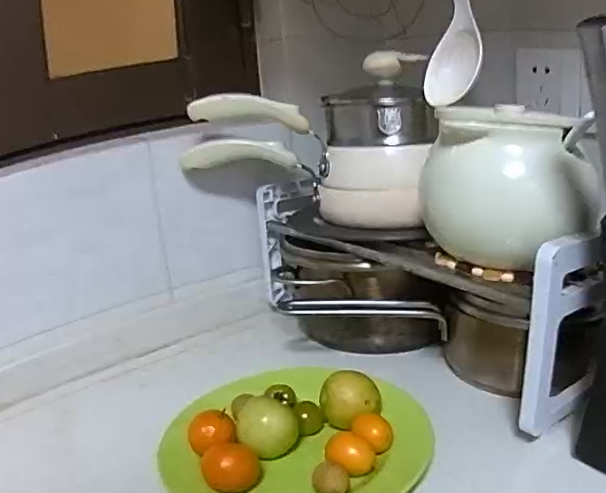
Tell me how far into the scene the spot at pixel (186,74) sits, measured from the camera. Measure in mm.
695 millimetres
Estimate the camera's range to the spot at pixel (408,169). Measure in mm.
549 millimetres
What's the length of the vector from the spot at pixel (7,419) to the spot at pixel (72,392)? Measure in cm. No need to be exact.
8 centimetres
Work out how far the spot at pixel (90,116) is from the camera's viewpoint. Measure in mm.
637 millimetres
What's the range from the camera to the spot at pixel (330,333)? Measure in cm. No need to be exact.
60 centimetres
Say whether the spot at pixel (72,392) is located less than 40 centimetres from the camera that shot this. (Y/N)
N
